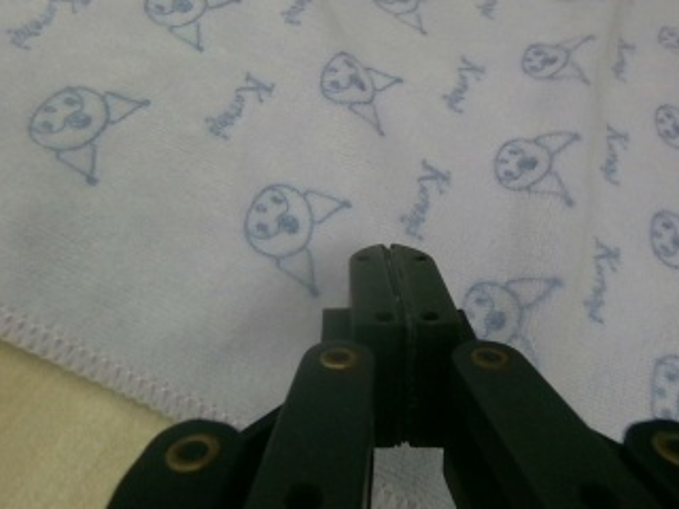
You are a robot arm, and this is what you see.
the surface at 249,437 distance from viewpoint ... 61 mm
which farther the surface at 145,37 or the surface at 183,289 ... the surface at 145,37
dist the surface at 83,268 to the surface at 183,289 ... 30 mm
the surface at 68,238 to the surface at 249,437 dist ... 111 mm
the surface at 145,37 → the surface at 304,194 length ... 90 mm
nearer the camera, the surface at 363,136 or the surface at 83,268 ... the surface at 83,268
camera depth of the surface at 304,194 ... 160 mm
